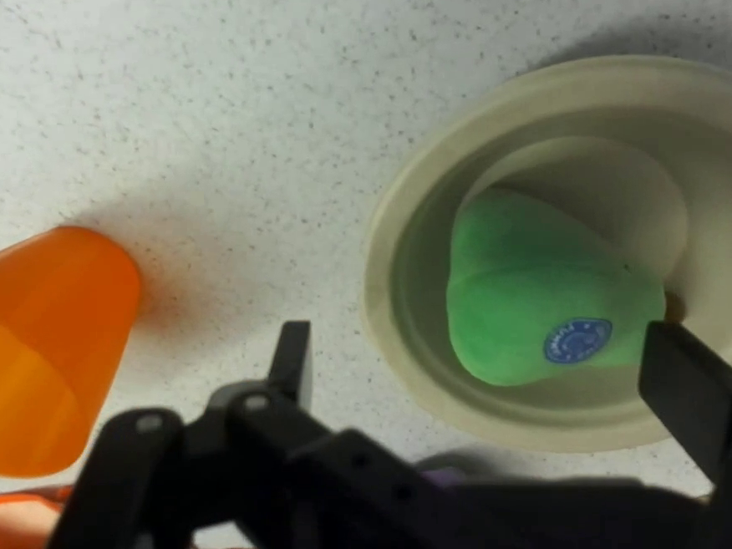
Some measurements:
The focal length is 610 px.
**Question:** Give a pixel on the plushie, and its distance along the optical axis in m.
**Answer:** (x=534, y=281), 0.179 m

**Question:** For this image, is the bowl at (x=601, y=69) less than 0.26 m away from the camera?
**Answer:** yes

